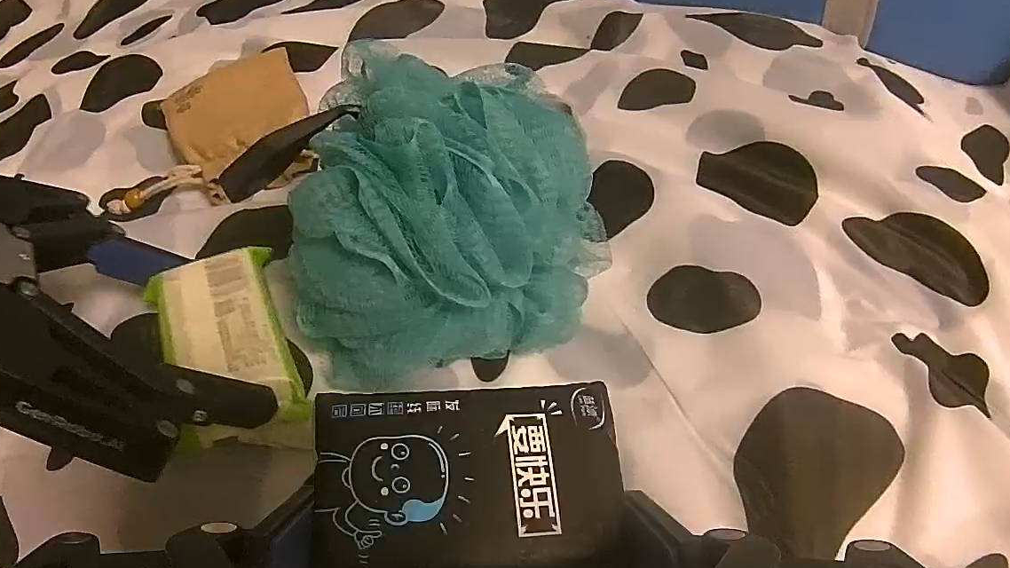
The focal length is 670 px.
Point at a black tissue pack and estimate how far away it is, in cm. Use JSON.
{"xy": [475, 491], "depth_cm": 12.6}
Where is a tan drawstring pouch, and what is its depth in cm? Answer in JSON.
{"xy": [235, 109], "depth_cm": 38.3}
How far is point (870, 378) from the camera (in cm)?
24.1
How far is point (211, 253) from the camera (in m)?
0.326
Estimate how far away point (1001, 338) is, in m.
0.251
